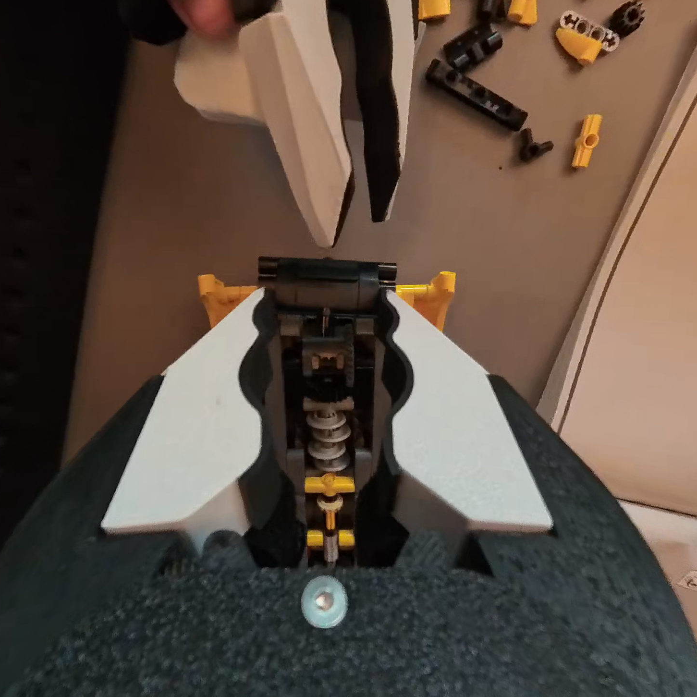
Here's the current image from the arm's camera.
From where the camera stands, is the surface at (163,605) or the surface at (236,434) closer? the surface at (163,605)
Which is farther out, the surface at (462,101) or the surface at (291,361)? the surface at (462,101)
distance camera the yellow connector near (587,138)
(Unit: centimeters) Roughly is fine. 20cm
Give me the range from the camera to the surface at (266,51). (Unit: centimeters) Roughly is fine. 10cm
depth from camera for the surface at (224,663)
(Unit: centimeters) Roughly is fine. 5cm
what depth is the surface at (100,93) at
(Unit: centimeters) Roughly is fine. 18cm
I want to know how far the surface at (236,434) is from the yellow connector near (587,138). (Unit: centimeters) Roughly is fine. 23cm
